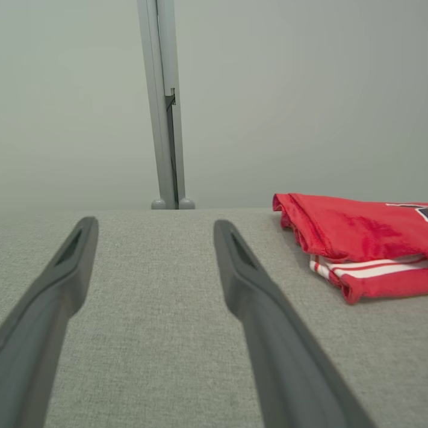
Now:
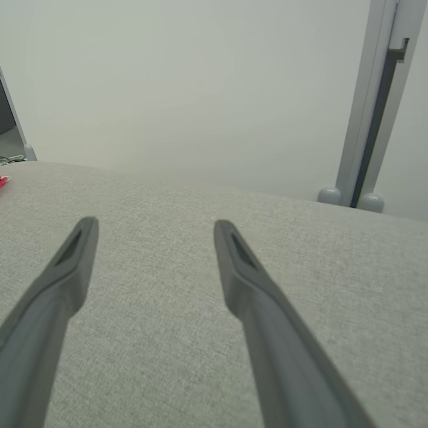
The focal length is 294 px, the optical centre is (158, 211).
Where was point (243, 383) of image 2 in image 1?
hidden
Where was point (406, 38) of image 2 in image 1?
[172, 88]
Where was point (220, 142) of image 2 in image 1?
[67, 177]
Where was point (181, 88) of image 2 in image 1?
[22, 135]
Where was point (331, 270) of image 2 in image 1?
[110, 250]
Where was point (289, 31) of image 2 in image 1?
[96, 87]
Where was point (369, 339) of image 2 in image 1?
[119, 283]
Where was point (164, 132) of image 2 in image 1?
[16, 175]
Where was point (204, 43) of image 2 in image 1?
[34, 98]
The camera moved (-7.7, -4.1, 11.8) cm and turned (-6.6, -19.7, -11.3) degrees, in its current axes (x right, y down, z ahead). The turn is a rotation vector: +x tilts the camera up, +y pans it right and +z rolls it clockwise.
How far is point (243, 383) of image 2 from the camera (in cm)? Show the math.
Same point in image 1: hidden, so can't triangulate
Estimated depth ≈ 16.3 cm
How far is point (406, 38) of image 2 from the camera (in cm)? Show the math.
Same point in image 1: (172, 88)
Lens distortion: too large to triangulate
Estimated depth ≈ 41.2 cm
